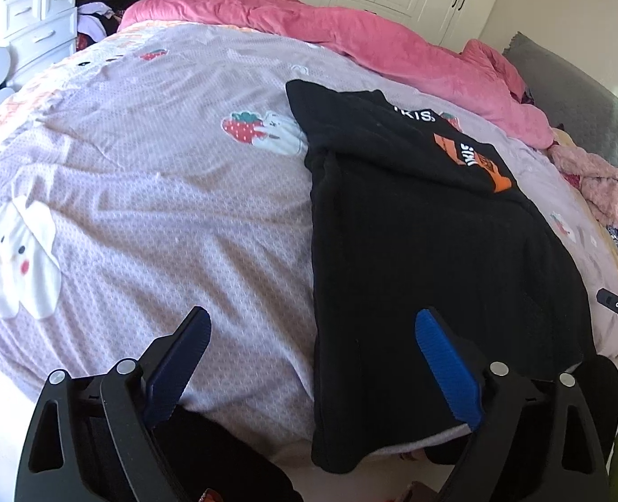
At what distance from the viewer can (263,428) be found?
14.1 centimetres

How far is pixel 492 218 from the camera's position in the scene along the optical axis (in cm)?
28.6

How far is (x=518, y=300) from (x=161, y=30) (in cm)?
84.5

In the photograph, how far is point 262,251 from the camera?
0.18 m

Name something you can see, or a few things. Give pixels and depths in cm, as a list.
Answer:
- black shirt (424, 239): 21.9 cm

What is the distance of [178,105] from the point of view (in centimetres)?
26.7

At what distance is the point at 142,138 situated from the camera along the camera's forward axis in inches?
8.68

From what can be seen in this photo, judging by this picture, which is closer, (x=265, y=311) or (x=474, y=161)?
(x=265, y=311)

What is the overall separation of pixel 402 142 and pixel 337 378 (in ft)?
0.91

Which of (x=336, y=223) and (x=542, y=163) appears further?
(x=542, y=163)

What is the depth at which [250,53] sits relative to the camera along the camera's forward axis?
0.40 meters

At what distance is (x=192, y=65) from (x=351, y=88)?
0.893 ft

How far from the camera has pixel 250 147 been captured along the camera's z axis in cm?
24.8

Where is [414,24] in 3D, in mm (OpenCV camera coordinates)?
(1043, -2207, 1868)

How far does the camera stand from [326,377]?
5.45 inches

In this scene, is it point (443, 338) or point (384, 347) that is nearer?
point (443, 338)

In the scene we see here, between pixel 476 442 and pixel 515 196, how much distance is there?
0.44 m

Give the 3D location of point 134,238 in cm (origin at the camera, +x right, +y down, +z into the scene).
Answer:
(-11.6, -0.7, 15.6)
